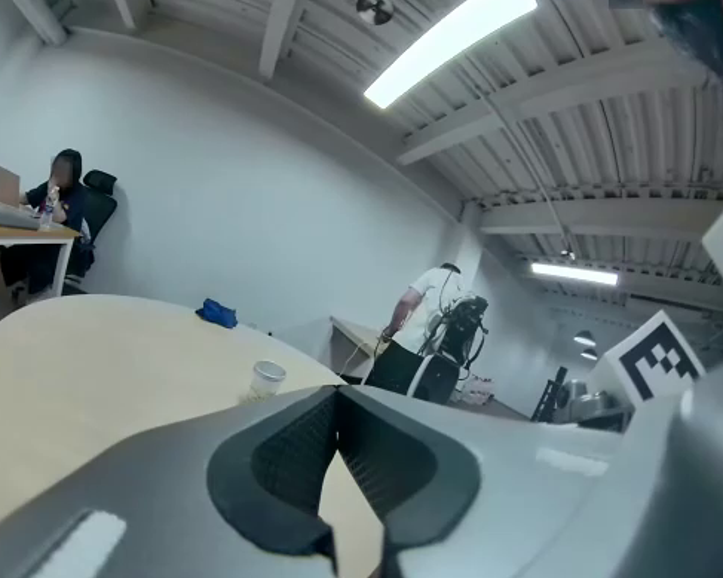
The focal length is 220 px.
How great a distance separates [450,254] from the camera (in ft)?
8.981

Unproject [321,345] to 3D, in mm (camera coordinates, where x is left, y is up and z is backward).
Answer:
(402, -578, -2224)

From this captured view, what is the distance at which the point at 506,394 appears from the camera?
178.69 inches

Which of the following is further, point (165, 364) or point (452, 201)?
point (452, 201)

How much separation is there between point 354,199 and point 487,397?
4101 mm

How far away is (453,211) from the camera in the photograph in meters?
2.650

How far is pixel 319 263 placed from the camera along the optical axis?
206.1cm

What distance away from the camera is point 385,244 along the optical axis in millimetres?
2355

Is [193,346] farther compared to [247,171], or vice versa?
[247,171]

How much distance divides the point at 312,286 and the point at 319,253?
0.316 metres

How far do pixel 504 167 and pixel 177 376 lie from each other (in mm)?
2764

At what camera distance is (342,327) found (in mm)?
2044

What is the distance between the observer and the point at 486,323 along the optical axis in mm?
3525

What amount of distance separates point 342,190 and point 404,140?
89.0cm

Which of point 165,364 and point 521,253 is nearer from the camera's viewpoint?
point 165,364

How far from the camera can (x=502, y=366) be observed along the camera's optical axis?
13.525 ft

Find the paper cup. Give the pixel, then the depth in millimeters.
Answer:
(266, 376), 399 millimeters

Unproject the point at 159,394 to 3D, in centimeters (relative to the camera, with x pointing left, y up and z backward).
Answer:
(34.9, -19.1, -28.5)
